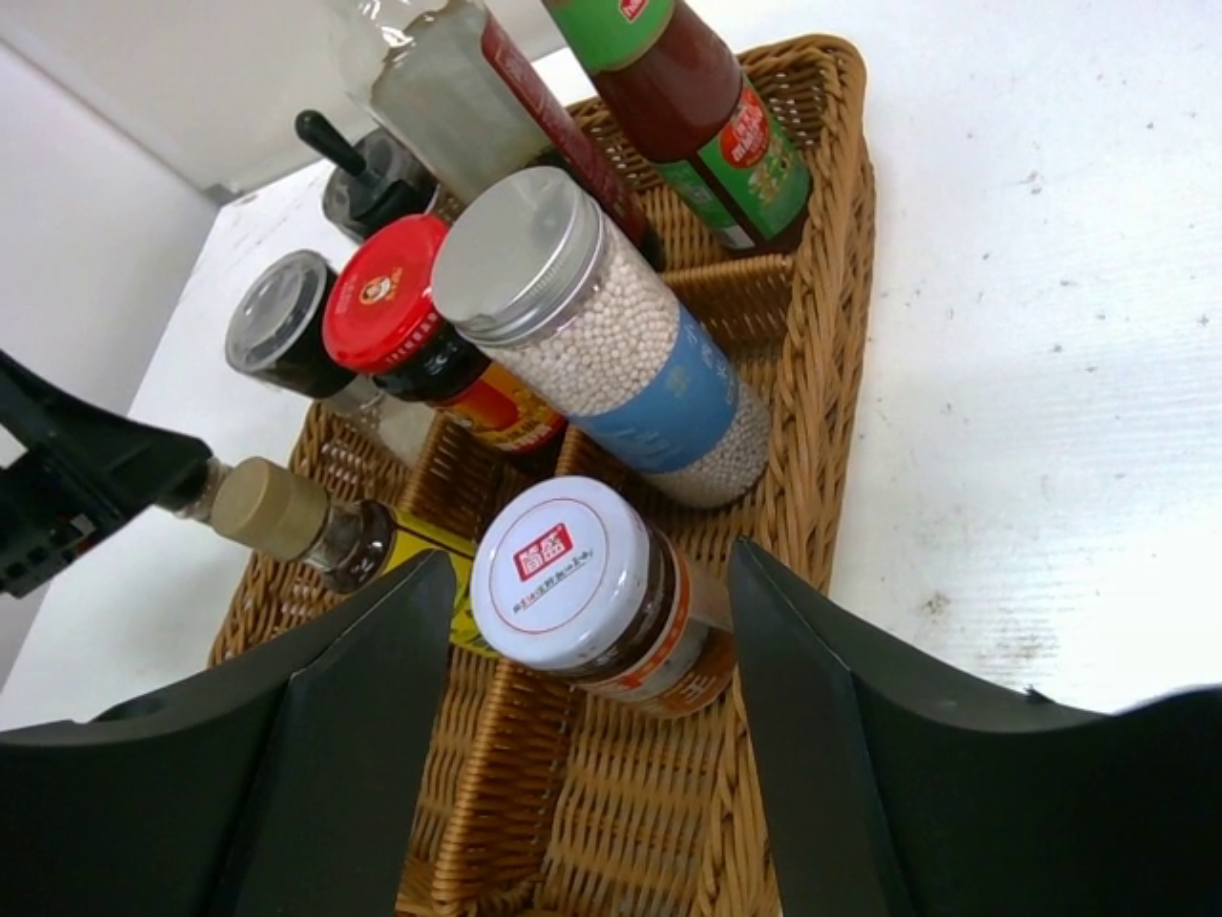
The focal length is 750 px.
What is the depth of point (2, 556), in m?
0.327
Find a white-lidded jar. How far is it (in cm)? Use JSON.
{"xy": [587, 597], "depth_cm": 22.2}
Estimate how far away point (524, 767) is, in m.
0.289
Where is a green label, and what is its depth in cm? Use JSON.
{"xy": [608, 33], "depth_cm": 26.1}
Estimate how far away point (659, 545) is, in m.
0.241
